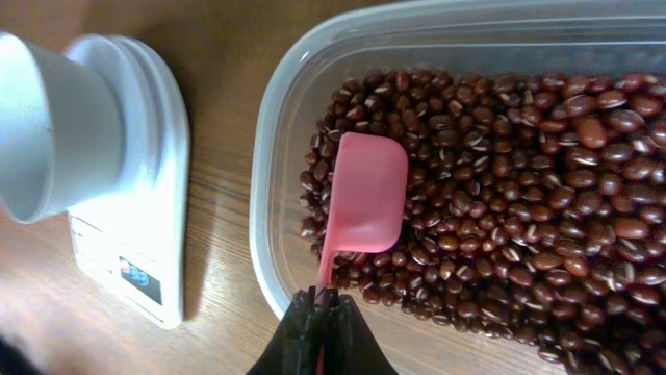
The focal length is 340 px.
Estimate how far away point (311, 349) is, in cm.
6.4
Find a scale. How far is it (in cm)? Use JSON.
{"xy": [126, 224], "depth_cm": 27.1}
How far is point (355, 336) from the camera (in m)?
0.07
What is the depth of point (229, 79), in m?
0.23
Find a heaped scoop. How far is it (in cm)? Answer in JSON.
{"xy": [368, 188], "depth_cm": 10.8}
